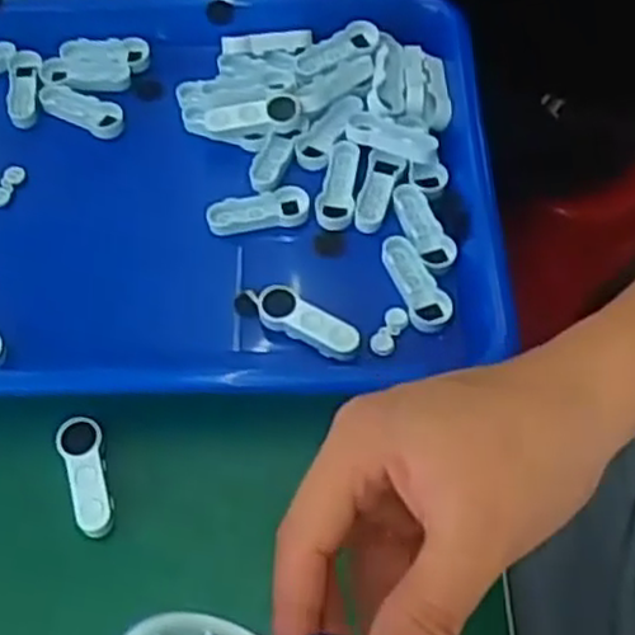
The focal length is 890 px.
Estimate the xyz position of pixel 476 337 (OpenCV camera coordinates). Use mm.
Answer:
(68, 8, 384)

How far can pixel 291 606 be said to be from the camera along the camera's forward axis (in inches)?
9.82

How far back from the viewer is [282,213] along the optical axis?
0.44 m

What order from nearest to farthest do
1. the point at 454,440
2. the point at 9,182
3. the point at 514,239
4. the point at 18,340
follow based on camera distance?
the point at 454,440 < the point at 18,340 < the point at 9,182 < the point at 514,239

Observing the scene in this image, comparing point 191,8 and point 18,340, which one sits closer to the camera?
point 18,340

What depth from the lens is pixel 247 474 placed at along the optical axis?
1.217 feet

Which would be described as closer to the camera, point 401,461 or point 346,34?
point 401,461

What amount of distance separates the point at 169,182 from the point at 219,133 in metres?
0.04

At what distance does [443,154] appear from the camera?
45.3 cm

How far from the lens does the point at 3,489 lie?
37.7 cm

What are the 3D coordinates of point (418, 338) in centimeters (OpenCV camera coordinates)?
(4.5, 0.9, 40.5)

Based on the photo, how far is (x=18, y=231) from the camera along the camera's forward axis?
0.43 metres

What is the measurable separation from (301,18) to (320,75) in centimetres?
4.1

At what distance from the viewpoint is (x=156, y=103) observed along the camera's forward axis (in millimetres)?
477

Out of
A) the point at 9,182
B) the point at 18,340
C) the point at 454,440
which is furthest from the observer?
the point at 9,182

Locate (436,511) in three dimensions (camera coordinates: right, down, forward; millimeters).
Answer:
(33, 54, 249)

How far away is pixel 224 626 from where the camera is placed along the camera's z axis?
0.24 meters

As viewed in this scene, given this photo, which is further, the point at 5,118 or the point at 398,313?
the point at 5,118

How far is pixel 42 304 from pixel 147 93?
141 mm

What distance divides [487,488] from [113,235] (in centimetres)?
25.7

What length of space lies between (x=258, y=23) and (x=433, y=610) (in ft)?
1.13

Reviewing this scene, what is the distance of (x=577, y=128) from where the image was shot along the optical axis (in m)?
0.76

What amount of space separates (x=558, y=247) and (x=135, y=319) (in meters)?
0.54
